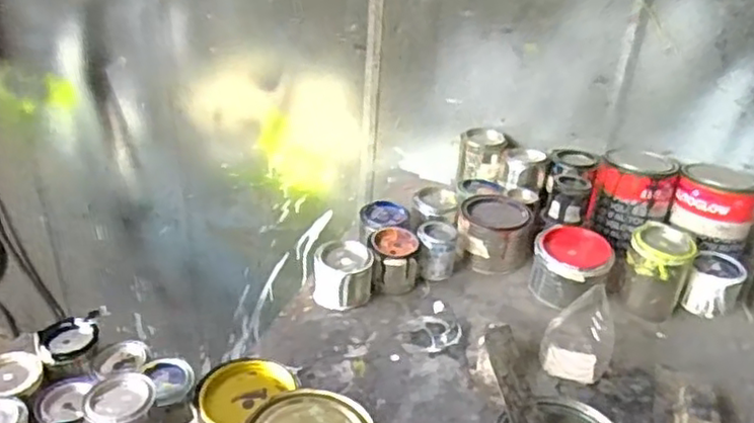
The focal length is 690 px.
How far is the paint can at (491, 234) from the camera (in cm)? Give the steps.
Endpoints: (495, 194), (495, 274)
Real span ≈ 11.2 cm
Span in the image = 274 - 194 = 80 px
Depth = focal length * real span / span in the image = 690 * 11.2 / 80 = 96.6 cm
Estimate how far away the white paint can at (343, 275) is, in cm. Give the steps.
Endpoints: (343, 240), (343, 310)
Real span ≈ 9.0 cm
Span in the image = 310 - 240 = 70 px
Depth = focal length * real span / span in the image = 690 * 9.0 / 70 = 88.7 cm
